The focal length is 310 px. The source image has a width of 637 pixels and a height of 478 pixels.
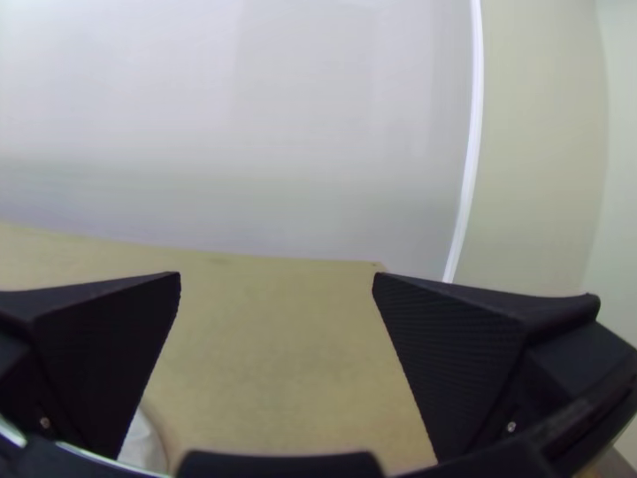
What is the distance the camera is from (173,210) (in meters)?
0.58

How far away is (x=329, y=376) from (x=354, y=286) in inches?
8.71

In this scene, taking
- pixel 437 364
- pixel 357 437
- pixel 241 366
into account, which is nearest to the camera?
pixel 437 364

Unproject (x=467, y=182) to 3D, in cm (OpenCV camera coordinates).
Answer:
(38.4, -13.1, 70.2)

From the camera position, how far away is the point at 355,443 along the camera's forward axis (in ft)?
0.66

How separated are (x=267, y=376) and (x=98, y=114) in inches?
24.08

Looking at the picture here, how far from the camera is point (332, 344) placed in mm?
332

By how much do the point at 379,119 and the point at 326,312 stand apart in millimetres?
427

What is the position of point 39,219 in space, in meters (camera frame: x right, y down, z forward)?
(-0.683, -0.022, 0.515)

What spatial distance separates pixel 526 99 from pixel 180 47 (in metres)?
0.82

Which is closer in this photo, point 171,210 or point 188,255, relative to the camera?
point 188,255

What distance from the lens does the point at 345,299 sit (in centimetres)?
44.1

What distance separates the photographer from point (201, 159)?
563 mm

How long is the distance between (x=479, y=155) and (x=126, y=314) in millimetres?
788

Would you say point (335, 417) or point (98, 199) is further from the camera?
point (98, 199)

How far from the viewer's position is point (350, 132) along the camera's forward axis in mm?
607

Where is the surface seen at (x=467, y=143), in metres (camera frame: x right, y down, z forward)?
(0.383, -0.225, 0.675)

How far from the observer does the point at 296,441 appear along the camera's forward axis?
198mm

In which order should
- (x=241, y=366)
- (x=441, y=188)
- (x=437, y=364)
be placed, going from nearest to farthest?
(x=437, y=364) → (x=241, y=366) → (x=441, y=188)

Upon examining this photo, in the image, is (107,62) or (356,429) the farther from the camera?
(107,62)

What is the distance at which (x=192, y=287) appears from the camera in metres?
0.40

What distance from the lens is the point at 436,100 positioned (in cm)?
62.2

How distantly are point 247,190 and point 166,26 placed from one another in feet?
1.32
